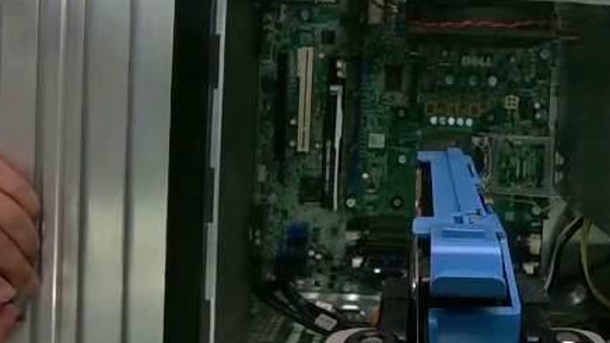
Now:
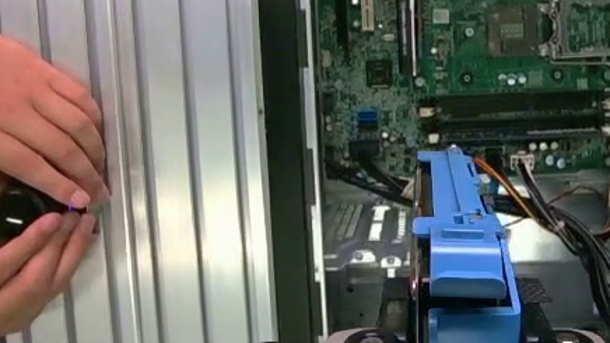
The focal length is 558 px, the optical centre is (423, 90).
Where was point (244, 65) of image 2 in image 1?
hidden
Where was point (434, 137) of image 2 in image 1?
[357, 261]
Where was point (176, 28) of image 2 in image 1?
[123, 127]
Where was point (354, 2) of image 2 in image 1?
[292, 122]
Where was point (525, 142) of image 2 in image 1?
hidden
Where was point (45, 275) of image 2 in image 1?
out of view
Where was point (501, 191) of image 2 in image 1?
hidden
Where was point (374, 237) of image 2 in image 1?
out of view
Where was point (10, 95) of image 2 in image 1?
out of view
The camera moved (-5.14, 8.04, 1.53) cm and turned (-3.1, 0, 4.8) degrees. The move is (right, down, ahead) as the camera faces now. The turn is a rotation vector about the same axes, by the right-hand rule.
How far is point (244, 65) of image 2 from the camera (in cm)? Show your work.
Match in image 1: hidden, so can't triangulate
Depth ≈ 47.3 cm
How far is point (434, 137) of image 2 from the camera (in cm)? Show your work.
Match in image 1: (357, 261)
Lens distortion: small
Without the rotation = (357, 261) rotated by (3.1, 0, -4.8) degrees = (371, 233)
Shift in y = 233 - 137 = 96 px
Pixels from centre = 233 - 90 = 143 px
Depth = (focal length × move down - pixels from centre × move ahead) / shift = (558 × 8.04 - 143 × 1.53) / 96 = (4486.32 - 218.79) / 96 = 4267.53 / 96 = 44.5 cm
